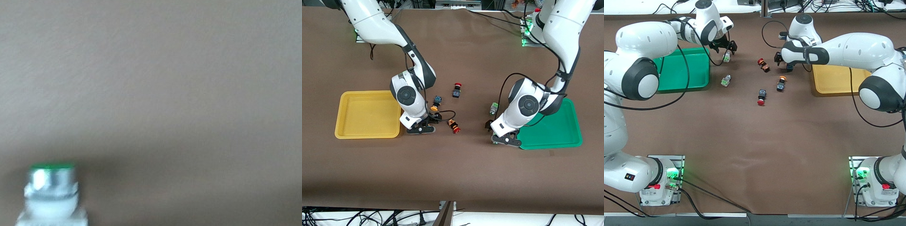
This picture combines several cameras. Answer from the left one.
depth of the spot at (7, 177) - 19.1 centimeters
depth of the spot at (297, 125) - 23.2 centimeters
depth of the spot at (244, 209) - 22.6 centimeters
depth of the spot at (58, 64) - 19.7 centimeters
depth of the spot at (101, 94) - 20.3 centimeters
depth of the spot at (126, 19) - 20.6 centimeters
